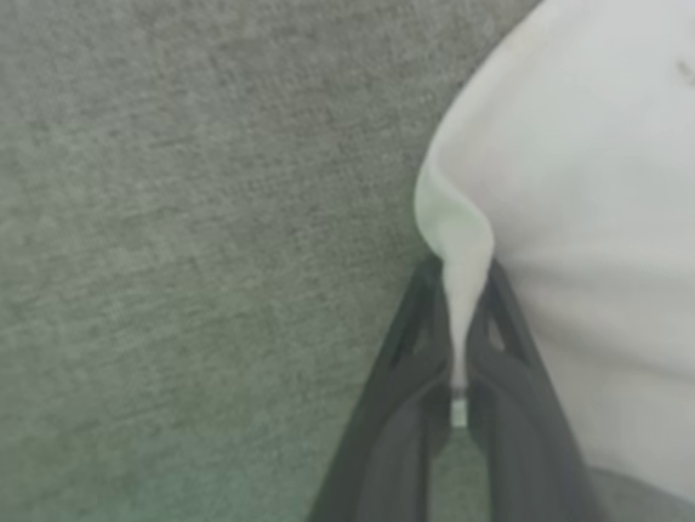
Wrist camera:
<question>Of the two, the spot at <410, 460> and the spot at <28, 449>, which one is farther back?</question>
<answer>Of the spot at <410, 460> and the spot at <28, 449>, the one with the larger depth is the spot at <28, 449>.</answer>
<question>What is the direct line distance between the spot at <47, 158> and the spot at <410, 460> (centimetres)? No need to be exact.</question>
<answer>The estimated distance from the spot at <410, 460> to the spot at <47, 158> is 7 centimetres.</answer>
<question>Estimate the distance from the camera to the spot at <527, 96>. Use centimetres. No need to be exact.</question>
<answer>The camera sees the spot at <527, 96> at a depth of 9 centimetres.</answer>
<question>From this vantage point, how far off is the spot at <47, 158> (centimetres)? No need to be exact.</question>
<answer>The range from the camera to the spot at <47, 158> is 9 centimetres.</answer>
